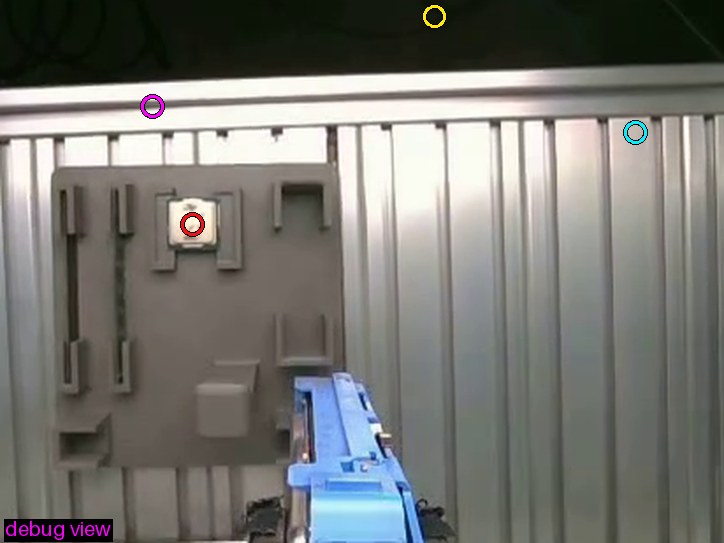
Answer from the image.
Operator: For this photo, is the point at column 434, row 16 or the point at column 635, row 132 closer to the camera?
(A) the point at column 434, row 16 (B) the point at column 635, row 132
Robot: (B)
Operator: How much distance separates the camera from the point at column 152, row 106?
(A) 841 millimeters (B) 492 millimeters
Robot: (B)
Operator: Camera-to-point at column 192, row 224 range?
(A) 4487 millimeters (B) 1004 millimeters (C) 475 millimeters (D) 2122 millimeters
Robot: (C)
